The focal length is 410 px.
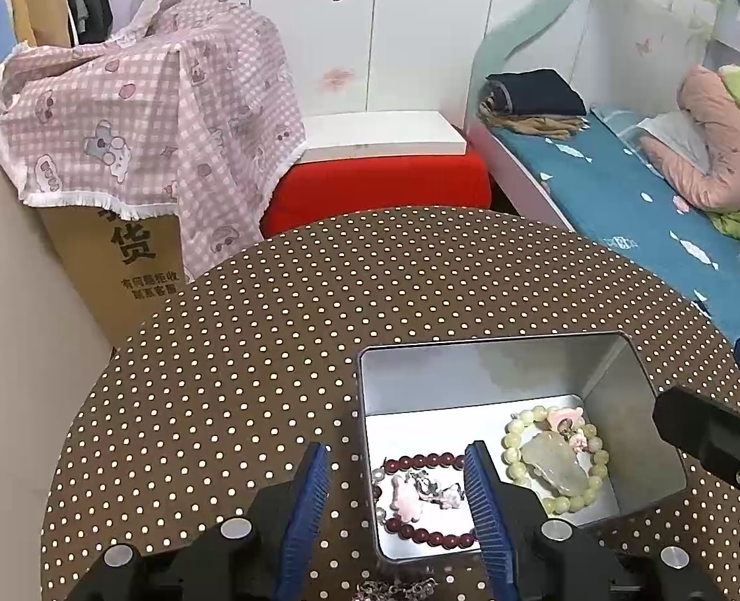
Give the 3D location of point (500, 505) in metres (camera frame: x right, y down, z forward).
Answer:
(0.030, 0.047, 0.083)

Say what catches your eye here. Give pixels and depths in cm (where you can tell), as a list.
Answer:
- dark red bead bracelet [429, 537]
- dotted tabletop [265, 338]: 27.6 cm
- metal tin [635, 436]: 17.4 cm
- pale green bead bracelet [595, 470]

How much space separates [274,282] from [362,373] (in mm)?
148

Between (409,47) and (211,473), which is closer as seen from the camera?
(211,473)

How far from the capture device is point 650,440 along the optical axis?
161 millimetres

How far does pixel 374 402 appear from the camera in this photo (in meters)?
0.218

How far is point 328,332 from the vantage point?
0.916 ft

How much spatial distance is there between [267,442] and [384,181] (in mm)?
1113

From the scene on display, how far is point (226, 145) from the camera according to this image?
0.764m

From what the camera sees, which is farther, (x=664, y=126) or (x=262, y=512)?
(x=664, y=126)

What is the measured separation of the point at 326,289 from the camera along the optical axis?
308 millimetres

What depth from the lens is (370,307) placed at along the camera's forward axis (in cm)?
29.6

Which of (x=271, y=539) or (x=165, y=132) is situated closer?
(x=271, y=539)

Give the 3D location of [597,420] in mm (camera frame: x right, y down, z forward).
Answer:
(138, 70, 212)

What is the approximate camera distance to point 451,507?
193 mm

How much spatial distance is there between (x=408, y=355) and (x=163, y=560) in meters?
0.142

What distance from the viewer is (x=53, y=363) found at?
74.2 cm

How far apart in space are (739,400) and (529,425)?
21.5 cm
